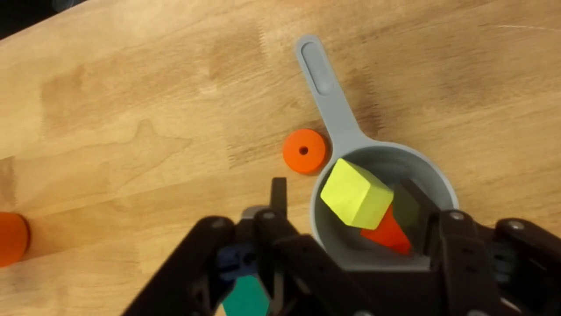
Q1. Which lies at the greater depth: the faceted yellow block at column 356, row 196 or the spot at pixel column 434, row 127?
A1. the spot at pixel column 434, row 127

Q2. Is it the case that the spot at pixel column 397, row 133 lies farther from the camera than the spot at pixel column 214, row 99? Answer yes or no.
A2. no

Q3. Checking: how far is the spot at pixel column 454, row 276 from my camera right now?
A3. ~8.3 centimetres

